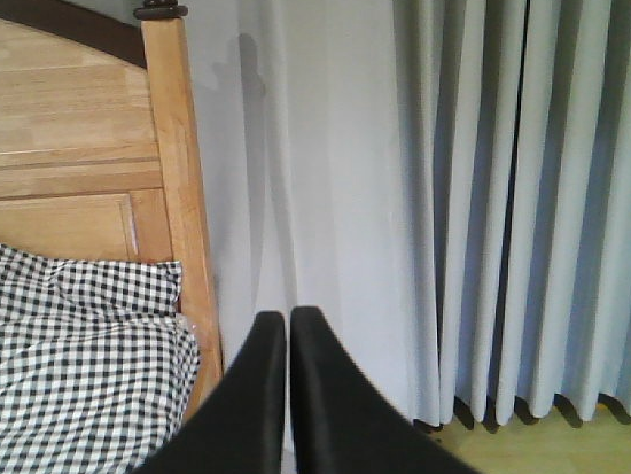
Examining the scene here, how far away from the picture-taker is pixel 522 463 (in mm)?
1410

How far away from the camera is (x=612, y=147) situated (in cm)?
126.8

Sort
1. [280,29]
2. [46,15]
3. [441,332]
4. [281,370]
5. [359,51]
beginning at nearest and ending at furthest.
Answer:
[281,370] < [46,15] < [280,29] < [359,51] < [441,332]

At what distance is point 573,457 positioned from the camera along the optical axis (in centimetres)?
142.3

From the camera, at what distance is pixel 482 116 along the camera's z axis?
4.113 ft

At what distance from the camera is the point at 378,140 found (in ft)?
3.704

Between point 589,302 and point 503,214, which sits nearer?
point 503,214

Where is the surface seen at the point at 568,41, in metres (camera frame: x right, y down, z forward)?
(0.523, -0.405, 1.197)

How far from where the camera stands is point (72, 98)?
2.855 feet

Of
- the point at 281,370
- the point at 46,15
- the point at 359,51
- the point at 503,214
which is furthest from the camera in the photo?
the point at 503,214

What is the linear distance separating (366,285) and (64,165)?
24.96 inches

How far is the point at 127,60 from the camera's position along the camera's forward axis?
872 millimetres

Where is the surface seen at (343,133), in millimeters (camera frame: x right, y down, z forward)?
(57, -207, 1132)

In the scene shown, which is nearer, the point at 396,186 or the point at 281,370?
the point at 281,370

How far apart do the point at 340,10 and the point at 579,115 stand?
0.554m

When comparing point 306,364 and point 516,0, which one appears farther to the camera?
point 516,0

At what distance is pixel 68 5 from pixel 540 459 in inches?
55.50

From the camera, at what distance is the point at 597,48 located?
1180 mm

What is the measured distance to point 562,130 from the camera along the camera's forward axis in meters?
1.250

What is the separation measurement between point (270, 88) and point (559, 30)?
0.657 metres

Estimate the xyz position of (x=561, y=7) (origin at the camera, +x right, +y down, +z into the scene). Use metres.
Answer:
(0.512, -0.480, 1.202)

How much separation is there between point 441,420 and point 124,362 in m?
0.923

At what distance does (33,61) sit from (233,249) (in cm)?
48.5
